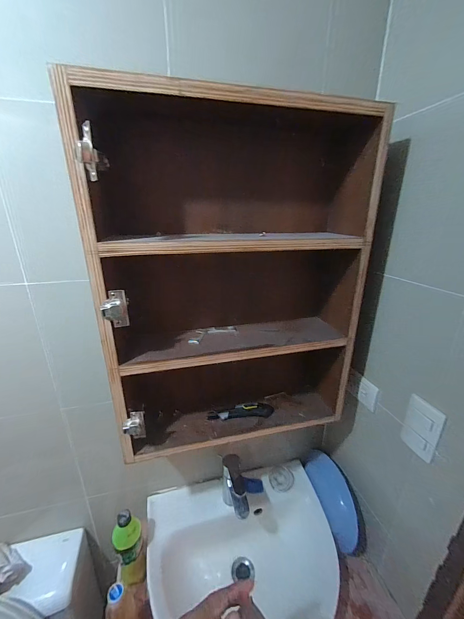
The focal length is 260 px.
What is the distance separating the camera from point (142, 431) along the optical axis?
512 mm

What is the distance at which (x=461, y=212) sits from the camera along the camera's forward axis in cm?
42.7

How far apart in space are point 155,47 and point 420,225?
636mm

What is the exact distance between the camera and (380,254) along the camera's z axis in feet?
1.904

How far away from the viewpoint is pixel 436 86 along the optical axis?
449mm

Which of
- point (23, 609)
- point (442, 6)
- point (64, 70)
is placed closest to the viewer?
point (64, 70)

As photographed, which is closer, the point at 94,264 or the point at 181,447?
the point at 94,264

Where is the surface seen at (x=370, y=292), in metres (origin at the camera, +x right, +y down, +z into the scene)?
(0.327, -0.039, 0.619)

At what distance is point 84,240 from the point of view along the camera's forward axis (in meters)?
0.385

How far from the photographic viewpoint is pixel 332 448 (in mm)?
809

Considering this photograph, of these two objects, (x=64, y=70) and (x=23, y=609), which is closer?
(x=64, y=70)

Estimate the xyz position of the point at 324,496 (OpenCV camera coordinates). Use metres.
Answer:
(0.261, 0.526, 0.739)

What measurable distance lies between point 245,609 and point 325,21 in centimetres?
98.4

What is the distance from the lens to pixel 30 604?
1.982ft

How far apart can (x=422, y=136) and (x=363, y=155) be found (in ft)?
0.360

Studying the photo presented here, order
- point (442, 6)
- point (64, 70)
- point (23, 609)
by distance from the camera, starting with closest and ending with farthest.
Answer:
point (64, 70), point (442, 6), point (23, 609)

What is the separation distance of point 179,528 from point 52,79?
940 millimetres

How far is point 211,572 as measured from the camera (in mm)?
706

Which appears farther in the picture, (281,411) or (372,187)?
(281,411)

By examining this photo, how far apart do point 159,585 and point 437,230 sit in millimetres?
949

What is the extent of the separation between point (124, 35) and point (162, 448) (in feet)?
2.812

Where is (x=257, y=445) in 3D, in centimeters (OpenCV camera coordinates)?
(8.8, 46.4, 89.7)

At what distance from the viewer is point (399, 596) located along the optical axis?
60.0 cm
